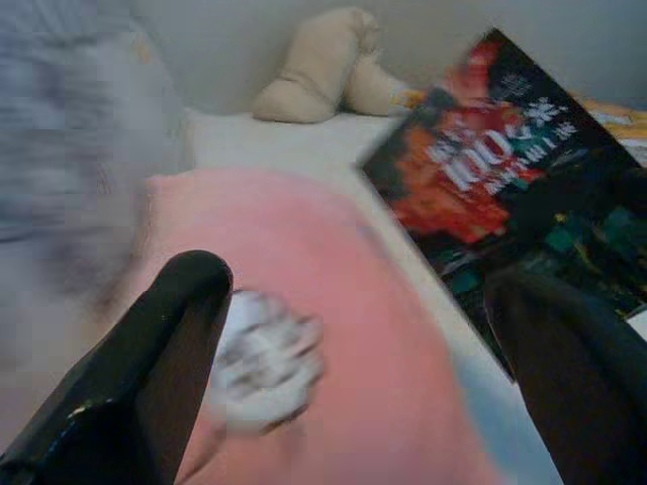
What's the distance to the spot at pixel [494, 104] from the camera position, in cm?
I'd estimate 27.6 cm.
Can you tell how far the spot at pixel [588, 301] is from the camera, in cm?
I'd estimate 7.7 cm.
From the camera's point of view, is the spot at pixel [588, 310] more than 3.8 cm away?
Yes
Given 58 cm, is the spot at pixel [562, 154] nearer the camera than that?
Yes
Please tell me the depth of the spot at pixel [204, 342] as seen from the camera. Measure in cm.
Depth: 8.6 cm.
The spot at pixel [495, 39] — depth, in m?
0.270 m.
